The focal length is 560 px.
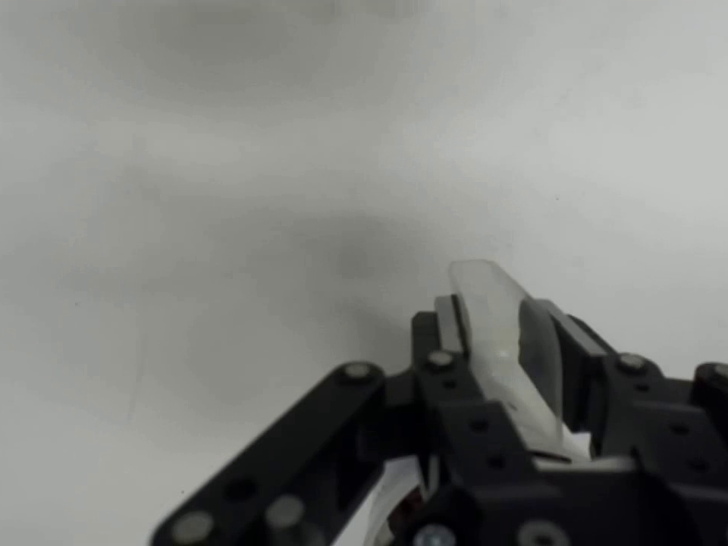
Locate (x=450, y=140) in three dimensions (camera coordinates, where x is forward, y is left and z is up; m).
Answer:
(0.255, -0.040, 0.061)

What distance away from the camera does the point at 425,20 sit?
25.1 cm

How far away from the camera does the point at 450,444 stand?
9.3 centimetres

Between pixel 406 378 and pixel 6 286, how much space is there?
21.5 cm

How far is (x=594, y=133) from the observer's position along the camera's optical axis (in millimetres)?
256

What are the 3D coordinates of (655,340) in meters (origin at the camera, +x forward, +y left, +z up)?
(0.264, -0.142, -0.033)

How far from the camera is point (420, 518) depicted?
0.290ft

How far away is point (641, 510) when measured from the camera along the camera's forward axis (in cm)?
8.5

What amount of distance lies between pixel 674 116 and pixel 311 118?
0.170m

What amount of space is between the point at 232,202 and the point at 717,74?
0.234m

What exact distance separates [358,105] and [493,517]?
210 mm

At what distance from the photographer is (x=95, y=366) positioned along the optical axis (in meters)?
0.262

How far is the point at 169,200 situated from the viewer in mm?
256

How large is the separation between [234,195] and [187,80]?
5.4 cm

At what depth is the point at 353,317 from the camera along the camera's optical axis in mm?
261

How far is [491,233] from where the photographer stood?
258 mm

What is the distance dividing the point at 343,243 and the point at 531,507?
0.191 metres

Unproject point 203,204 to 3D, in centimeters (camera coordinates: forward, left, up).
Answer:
(25.6, 7.2, 3.1)
